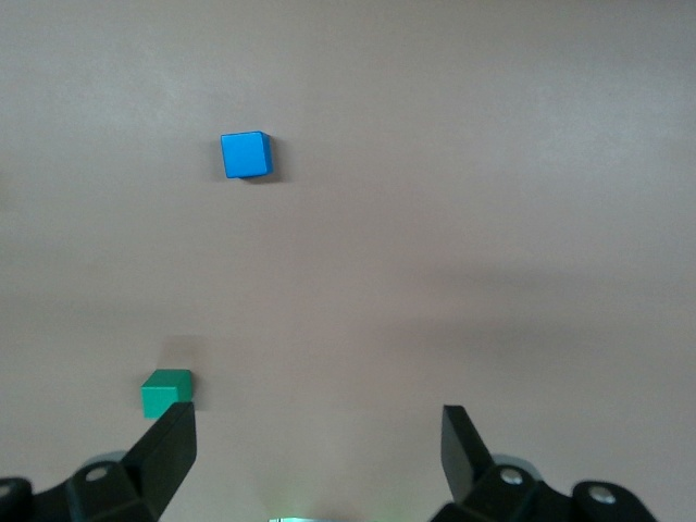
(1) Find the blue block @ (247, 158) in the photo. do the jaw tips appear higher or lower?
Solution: Lower
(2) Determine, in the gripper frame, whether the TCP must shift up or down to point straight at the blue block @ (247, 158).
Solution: Up
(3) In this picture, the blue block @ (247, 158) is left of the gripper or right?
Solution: Left
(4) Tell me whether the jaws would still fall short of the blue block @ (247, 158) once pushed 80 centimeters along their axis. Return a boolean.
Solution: False
